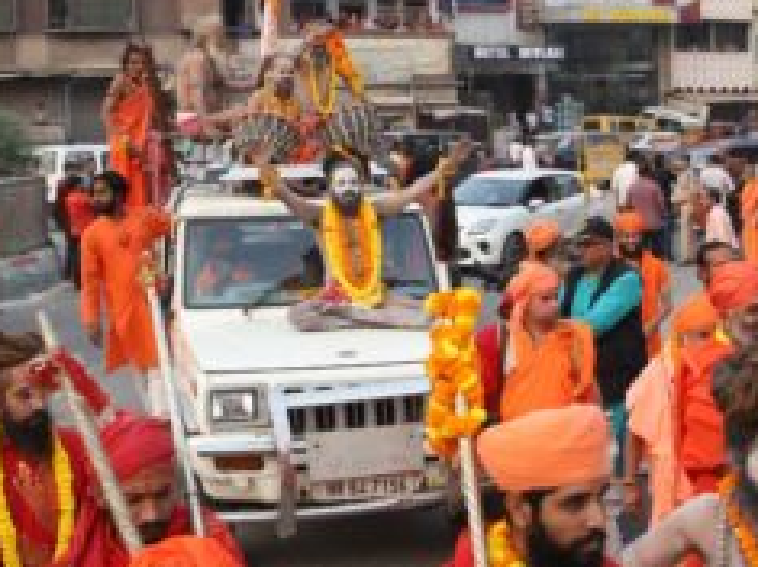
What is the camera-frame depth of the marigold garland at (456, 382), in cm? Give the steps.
Opposite edges: (453, 287), (453, 453)
Physical size across the view: about 37.8 cm
Size in pixels = 453 - 287 = 166 px
Focal length: about 1440 px
Depth = focal length * physical size / size in pixels = 1440 * 37.8 / 166 = 327.9 cm
